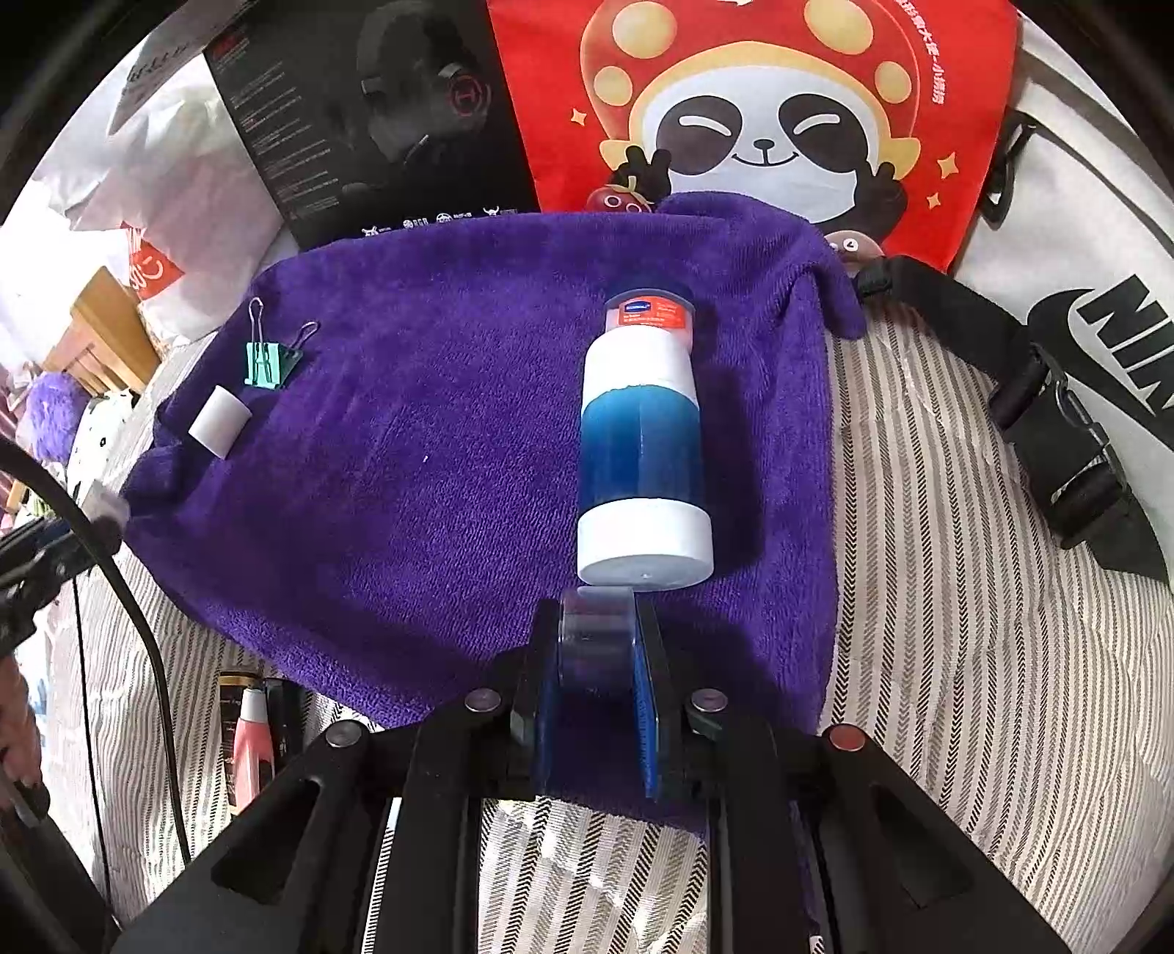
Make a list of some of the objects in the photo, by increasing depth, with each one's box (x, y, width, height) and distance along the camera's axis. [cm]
1. pink highlighter: [233, 688, 41, 122], 10.1 cm
2. white cylindrical cap: [577, 498, 137, 93], 10.2 cm
3. blue and white bottle: [577, 325, 136, 266], 10.3 cm
4. white cylindrical cap: [239, 688, 29, 36], 11.0 cm
5. white cylindrical cap: [581, 325, 117, 84], 12.8 cm
6. purple towel: [124, 194, 740, 536], 15.4 cm
7. white cylindrical cap: [189, 385, 63, 74], 17.4 cm
8. green binder clip: [245, 297, 75, 93], 19.8 cm

